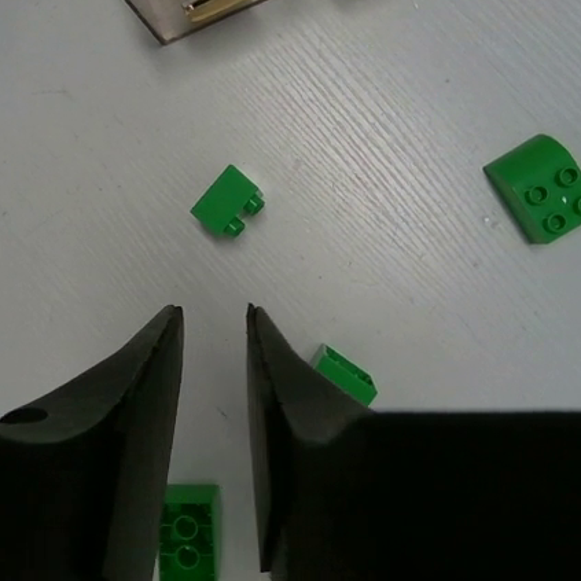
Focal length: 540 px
### Can you estimate how long the small green lego at (x=536, y=179) is (mm)?
Looks like 49 mm.

### Based on this photo, what's the distance between the green brick at (x=328, y=361) and the small green lego at (x=536, y=179) (mm)?
Straight line: 135 mm.

